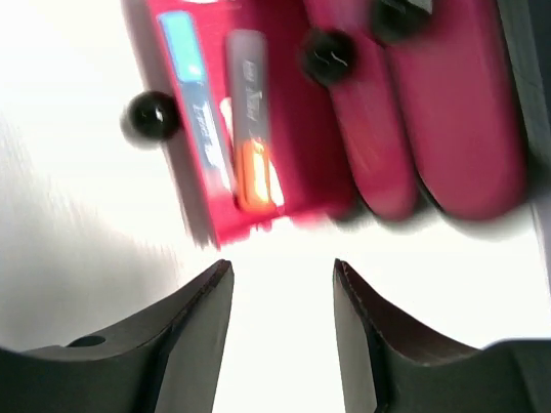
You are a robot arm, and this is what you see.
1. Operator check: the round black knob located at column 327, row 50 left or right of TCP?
right
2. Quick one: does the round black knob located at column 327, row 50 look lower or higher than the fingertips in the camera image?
higher
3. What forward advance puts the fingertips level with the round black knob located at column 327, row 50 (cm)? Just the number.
11.1
